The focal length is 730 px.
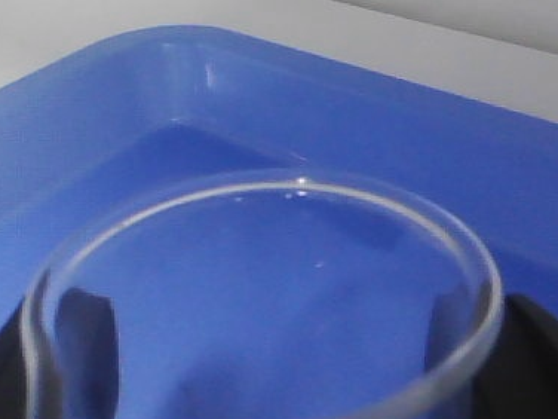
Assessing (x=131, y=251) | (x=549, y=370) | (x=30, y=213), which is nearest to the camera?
(x=549, y=370)

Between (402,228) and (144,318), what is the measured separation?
4.7 cm

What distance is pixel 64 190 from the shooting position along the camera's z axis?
0.243 metres

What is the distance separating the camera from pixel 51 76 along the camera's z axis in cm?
24.9

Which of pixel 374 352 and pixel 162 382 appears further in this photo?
pixel 162 382

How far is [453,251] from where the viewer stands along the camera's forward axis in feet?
0.372

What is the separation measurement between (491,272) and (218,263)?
0.046 meters

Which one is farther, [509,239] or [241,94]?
[241,94]

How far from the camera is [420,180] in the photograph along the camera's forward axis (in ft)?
0.739

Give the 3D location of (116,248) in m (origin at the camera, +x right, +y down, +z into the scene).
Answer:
(-0.027, 0.006, 0.122)

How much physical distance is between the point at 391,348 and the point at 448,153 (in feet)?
0.365

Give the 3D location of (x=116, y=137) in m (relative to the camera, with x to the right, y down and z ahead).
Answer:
(-0.056, -0.025, 0.254)

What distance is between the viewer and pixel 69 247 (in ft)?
0.748

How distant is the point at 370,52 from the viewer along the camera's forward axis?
0.334 meters

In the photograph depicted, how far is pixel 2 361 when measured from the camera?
0.088 metres

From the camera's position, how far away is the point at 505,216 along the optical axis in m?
0.212

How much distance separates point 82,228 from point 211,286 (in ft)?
0.391

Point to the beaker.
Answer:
(263, 329)
